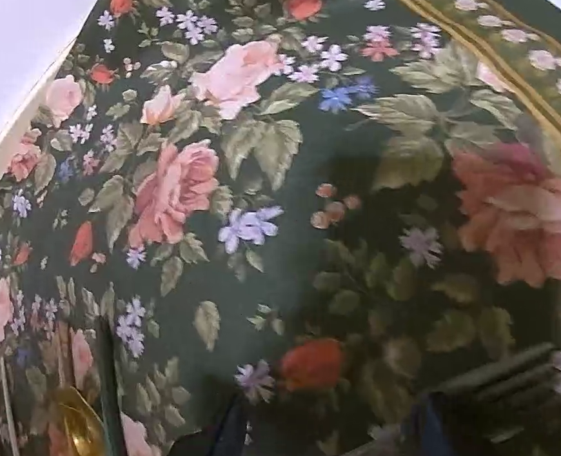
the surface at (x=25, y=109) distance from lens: 11 inches
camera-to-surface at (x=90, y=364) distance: 7 inches
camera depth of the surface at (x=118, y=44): 10 inches
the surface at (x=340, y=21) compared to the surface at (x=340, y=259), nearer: the surface at (x=340, y=259)
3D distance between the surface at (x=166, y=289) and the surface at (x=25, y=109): 10 inches
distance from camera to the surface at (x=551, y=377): 4 inches
